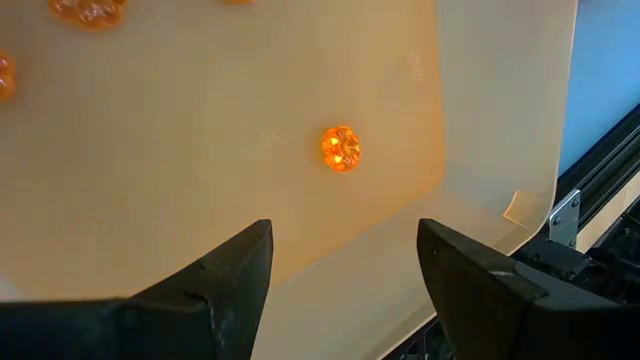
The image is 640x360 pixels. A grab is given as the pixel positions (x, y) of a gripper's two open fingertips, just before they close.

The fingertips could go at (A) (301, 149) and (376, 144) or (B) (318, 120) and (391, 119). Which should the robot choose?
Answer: A

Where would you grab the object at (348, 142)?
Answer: [[307, 153], [371, 143]]

